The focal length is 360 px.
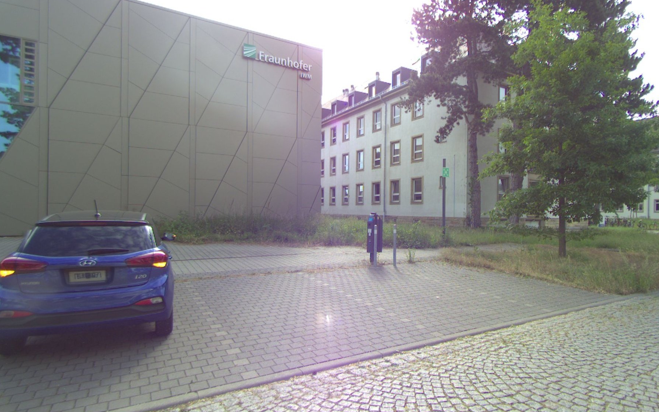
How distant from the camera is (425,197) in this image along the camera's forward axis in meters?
29.6

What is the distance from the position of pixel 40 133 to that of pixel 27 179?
181 centimetres

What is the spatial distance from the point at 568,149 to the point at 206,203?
48.6 ft

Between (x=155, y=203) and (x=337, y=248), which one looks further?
(x=155, y=203)

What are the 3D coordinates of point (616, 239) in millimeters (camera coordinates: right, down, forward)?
(11305, 1269, 14042)

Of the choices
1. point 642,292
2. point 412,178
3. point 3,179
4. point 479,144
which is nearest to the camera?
point 642,292

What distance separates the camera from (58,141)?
14.9 meters

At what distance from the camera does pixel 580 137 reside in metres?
11.0

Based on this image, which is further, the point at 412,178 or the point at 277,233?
the point at 412,178

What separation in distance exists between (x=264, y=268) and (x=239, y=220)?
7.31 meters

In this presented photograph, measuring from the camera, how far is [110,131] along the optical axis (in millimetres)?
15725

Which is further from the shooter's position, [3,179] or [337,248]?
[3,179]

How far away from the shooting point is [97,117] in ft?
51.0

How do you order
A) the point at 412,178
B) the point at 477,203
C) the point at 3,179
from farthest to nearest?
the point at 412,178 → the point at 477,203 → the point at 3,179

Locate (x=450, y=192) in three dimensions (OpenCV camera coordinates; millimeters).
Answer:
(9153, -958, 27335)

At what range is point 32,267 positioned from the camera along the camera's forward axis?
3.77 m

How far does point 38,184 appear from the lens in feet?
47.9

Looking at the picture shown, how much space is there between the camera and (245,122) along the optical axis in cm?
1855

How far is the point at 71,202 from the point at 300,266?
11572mm

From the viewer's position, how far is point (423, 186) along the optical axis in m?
29.9

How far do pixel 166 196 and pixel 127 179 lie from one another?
5.58 ft

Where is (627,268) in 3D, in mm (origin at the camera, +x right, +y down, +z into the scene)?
(6576, 1321, 7846)

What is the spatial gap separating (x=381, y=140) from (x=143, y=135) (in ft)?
76.0
